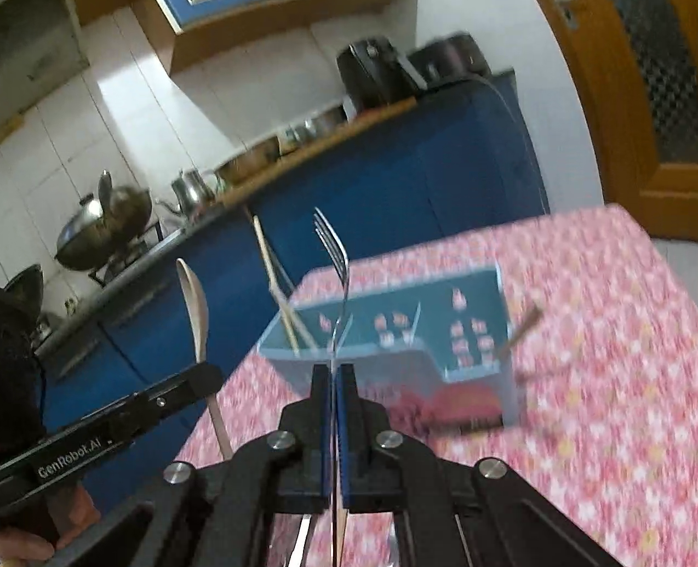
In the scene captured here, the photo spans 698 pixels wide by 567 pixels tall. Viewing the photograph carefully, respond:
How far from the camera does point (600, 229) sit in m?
0.354

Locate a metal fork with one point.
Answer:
(337, 265)

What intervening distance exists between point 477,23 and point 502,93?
0.360 metres

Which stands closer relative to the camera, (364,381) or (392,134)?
(364,381)

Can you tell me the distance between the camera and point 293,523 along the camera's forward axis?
0.221 m

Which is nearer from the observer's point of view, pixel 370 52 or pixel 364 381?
pixel 364 381

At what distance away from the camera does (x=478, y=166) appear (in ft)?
3.438

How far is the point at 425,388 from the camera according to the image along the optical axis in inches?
8.59

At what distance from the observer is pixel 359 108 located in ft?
3.843

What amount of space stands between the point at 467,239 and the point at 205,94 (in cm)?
106.4

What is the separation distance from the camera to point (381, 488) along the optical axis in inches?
2.70

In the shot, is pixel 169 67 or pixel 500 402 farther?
pixel 169 67

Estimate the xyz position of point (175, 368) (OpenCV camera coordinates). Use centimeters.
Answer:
(-36.1, 17.7, 62.0)

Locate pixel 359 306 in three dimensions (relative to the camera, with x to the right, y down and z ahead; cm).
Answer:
(0.8, 1.9, 27.9)

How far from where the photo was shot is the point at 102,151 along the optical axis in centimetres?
84.6

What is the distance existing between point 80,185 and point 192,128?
0.445 m

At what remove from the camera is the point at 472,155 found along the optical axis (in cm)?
102.5

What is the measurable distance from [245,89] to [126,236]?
2.463 ft
